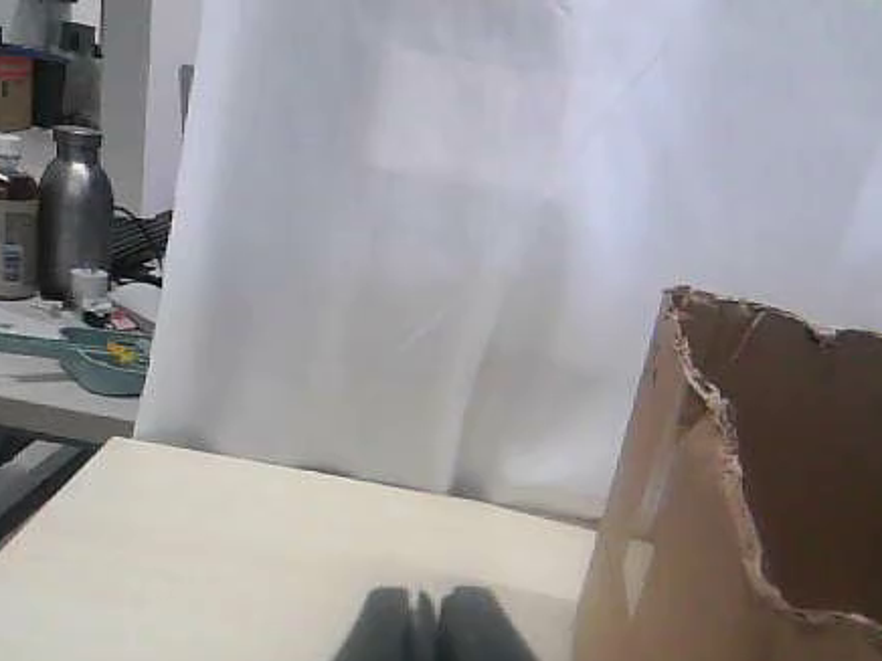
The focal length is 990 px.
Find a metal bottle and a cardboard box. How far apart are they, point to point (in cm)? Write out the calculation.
Metal bottle: pixel (75, 193), depth ≈ 101.7 cm
Cardboard box: pixel (836, 617), depth ≈ 21.8 cm
Difference in the image plane ≈ 54.1 cm
Depth difference = 101.7 - 21.8 = 79.9 cm
Distance = sqrt(difference in the image plane^2 + depth difference^2) = sqrt(54.1^2 + 79.9^2) = 96.5 cm
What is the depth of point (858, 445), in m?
0.54
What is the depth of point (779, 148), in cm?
63.0
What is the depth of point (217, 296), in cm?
67.5
